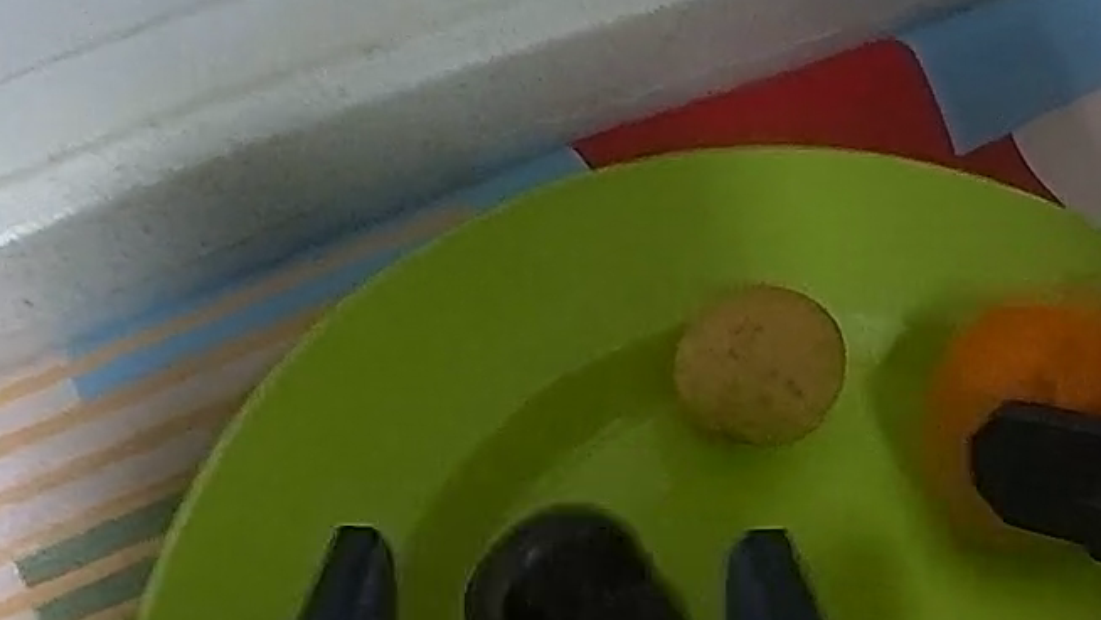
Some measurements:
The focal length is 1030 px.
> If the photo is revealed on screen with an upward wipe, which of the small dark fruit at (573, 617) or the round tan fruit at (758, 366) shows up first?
the small dark fruit
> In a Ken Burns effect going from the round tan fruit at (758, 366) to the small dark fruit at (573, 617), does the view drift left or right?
left
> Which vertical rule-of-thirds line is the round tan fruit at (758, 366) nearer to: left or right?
right
